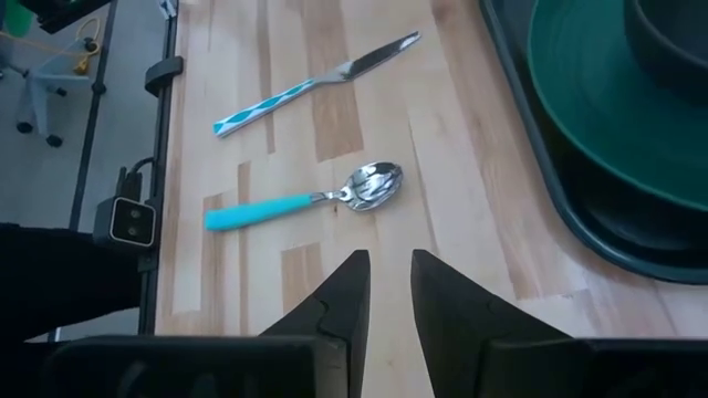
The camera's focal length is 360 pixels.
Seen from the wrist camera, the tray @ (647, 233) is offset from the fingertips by 170 mm to the right.
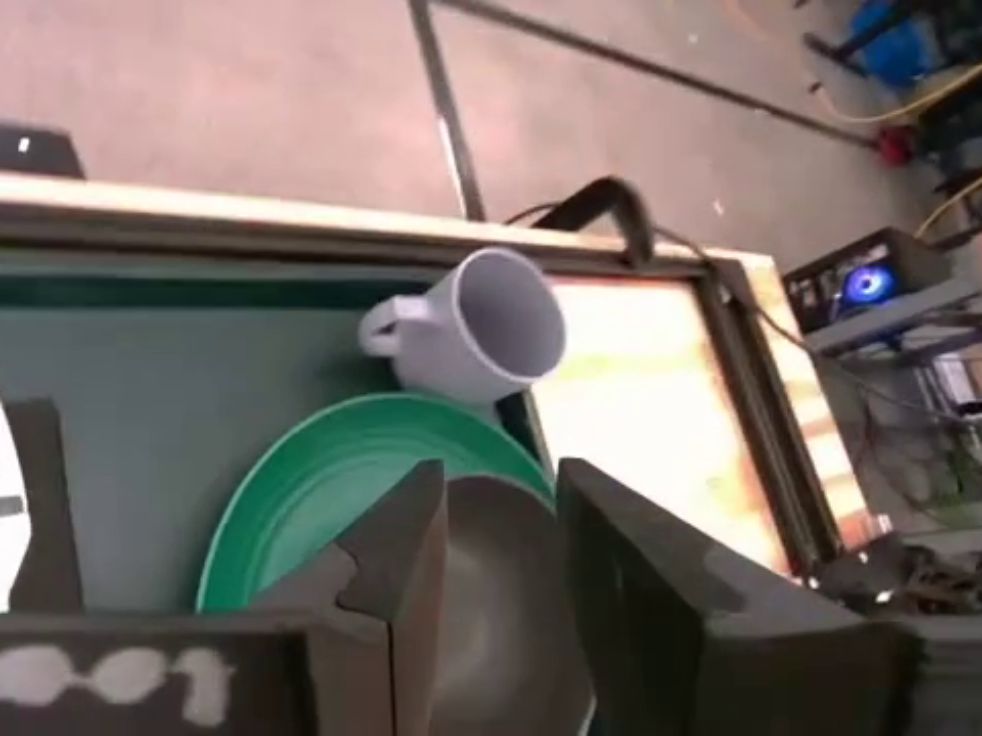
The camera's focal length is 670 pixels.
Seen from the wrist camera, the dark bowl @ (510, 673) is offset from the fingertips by 24 mm to the right.
